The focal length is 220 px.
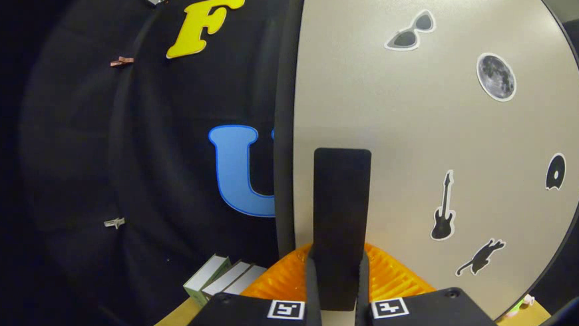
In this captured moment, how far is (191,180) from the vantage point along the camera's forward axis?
0.64 m

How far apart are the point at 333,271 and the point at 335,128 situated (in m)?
0.10

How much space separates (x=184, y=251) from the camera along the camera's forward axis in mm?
631

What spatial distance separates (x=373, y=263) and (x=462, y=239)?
9.1 cm

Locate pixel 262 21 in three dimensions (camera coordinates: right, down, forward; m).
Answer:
(-0.127, -0.547, 0.600)

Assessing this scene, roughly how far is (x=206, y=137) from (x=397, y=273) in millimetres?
648

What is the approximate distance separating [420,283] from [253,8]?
2.985ft

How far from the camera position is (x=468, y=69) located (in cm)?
10.4

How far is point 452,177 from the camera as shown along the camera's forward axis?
0.12 meters

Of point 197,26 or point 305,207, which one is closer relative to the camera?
point 305,207

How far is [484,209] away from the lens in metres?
0.11

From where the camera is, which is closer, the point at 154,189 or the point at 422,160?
the point at 422,160

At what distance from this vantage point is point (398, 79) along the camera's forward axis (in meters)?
0.12

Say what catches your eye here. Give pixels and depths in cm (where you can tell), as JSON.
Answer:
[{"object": "flat black upright handle", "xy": [342, 203], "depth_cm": 10.8}, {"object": "pale cabinet door", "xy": [438, 123], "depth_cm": 11.7}, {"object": "wooden table", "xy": [171, 323]}]

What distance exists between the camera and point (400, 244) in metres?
0.13

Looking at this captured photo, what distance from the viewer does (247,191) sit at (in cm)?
62.6

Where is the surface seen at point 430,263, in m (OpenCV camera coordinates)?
(0.106, 0.097, 0.131)

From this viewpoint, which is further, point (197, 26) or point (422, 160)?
point (197, 26)
